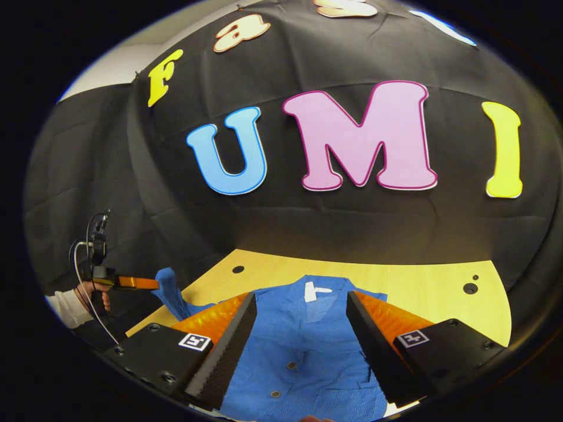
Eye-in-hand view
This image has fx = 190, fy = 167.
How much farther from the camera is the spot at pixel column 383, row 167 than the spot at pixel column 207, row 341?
31.8 cm
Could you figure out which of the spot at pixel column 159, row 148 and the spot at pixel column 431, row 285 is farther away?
the spot at pixel column 159, row 148
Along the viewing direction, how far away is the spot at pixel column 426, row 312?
30.5 cm
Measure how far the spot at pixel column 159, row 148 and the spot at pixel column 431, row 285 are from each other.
121.9 cm
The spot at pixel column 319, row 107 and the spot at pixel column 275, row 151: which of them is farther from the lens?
the spot at pixel column 275, row 151
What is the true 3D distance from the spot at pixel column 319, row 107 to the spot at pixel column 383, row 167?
22.1 cm
